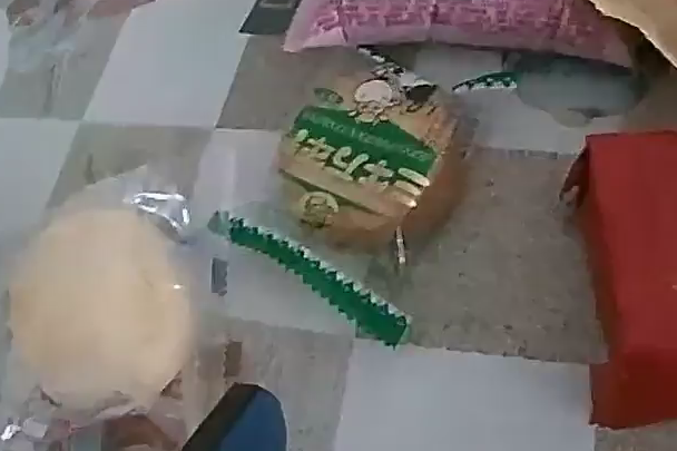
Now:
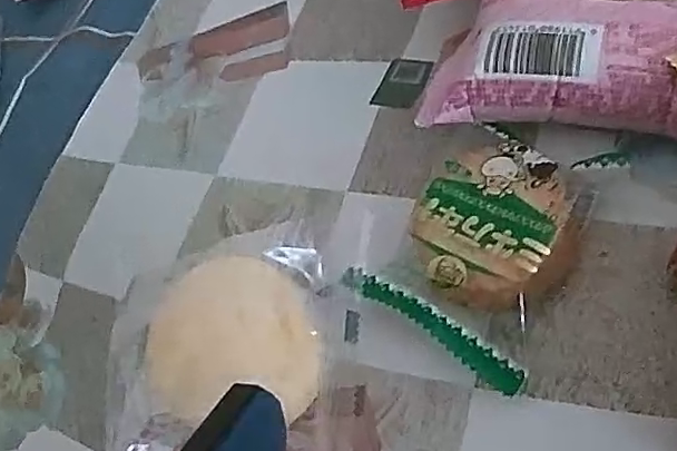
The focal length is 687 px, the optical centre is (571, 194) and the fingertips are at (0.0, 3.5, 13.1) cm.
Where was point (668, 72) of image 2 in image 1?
out of view
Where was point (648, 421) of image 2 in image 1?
[546, 368]
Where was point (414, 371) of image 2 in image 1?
[289, 323]
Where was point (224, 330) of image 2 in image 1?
[83, 290]
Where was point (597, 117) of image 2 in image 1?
[481, 34]
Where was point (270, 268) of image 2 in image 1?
[131, 218]
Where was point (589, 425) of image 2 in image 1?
[481, 375]
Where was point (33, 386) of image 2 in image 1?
out of view
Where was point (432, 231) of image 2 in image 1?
[301, 165]
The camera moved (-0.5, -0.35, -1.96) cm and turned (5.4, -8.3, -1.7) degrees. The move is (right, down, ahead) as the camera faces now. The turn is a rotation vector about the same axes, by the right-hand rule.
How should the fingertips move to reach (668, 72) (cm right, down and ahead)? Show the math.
In image 1: out of view, so can't triangulate
Depth by eye ≈ 20.9 cm
Right of the camera = (x - centre x) × depth / focal length = (668 - 571) × 20.9 / 687 = 3.0 cm
Down from the camera = (y - centre y) × depth / focal length = (72 - 194) × 20.9 / 687 = -3.7 cm
From the fingertips = (right, down, depth) - fingertips = (3.0, -3.7, 20.9) - (0.0, 3.5, 13.1) = (3.0, -7.2, 7.8) cm
Is that point where the fingertips would close? no
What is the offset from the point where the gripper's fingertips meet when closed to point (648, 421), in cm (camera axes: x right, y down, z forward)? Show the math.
In image 1: (546, 368)
Lens distortion: too large to triangulate
Depth by eye ≈ 18.5 cm
Right of the camera ≈ 2.2 cm
Down from the camera ≈ 6.4 cm
From the fingertips = (right, down, depth) - fingertips = (2.2, 6.4, 18.5) - (0.0, 3.5, 13.1) = (2.2, 2.9, 5.4) cm
Is that point where the fingertips would close? no
